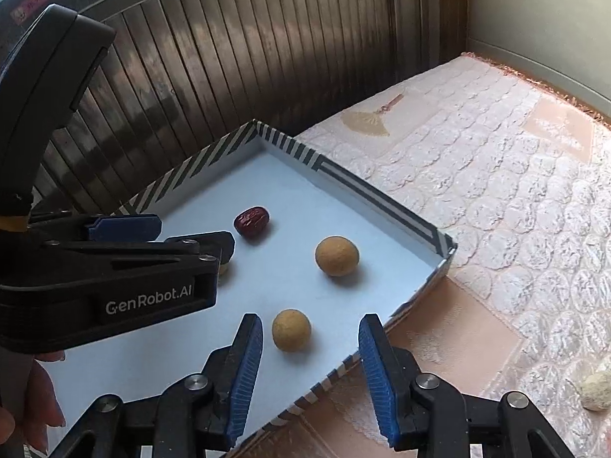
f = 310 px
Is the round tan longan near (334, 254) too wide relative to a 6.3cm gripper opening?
no
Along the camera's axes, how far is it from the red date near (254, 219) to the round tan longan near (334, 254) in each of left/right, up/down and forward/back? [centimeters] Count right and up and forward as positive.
+5.7, -2.6, -3.8
